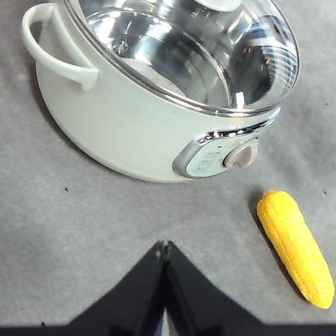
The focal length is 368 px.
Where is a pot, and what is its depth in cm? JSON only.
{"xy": [134, 122], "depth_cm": 30.1}
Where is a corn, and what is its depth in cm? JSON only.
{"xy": [295, 247], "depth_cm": 39.9}
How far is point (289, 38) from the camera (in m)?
0.39
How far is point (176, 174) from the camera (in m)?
0.36
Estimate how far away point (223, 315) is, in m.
0.08
